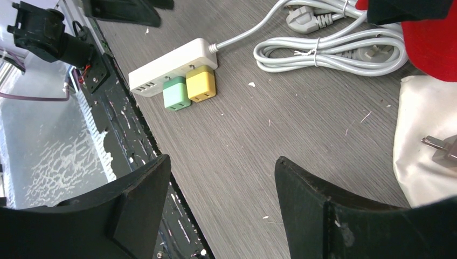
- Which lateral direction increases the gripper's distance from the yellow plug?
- right
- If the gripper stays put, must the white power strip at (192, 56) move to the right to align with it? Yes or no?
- yes
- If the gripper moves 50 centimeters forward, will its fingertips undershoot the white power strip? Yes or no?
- no
